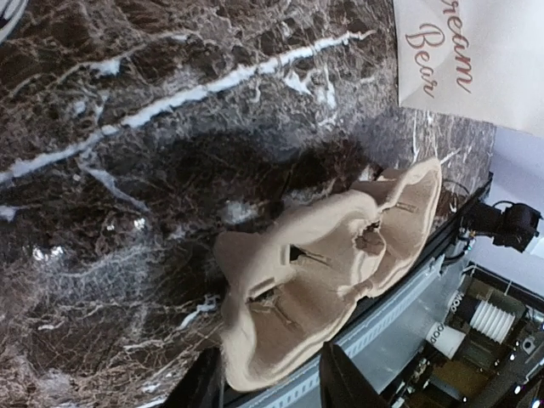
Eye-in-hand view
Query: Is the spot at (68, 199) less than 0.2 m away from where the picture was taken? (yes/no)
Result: yes
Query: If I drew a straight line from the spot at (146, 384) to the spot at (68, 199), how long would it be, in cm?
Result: 13 cm
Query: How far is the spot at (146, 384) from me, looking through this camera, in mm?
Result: 155 mm
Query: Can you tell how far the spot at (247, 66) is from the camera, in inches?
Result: 5 in
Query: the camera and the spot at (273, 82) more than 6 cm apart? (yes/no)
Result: yes
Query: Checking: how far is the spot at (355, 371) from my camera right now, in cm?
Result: 7 cm
